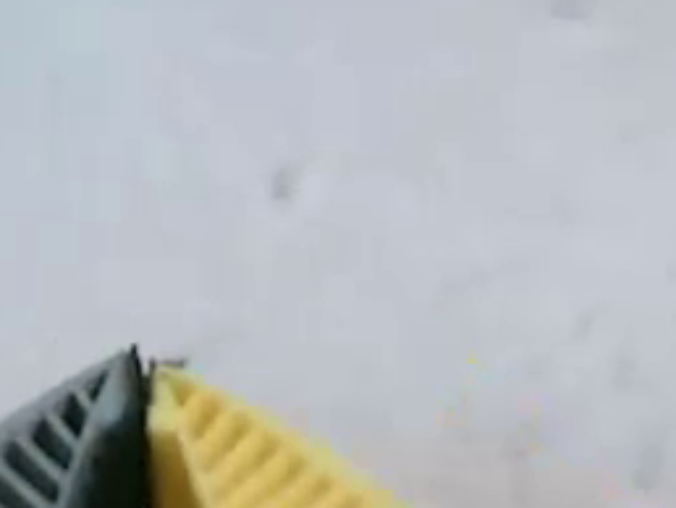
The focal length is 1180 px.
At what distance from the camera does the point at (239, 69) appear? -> 41 cm
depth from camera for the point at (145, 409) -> 13 cm
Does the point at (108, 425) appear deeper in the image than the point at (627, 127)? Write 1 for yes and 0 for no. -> 0
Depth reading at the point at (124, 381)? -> 12 cm
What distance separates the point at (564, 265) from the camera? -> 34 cm
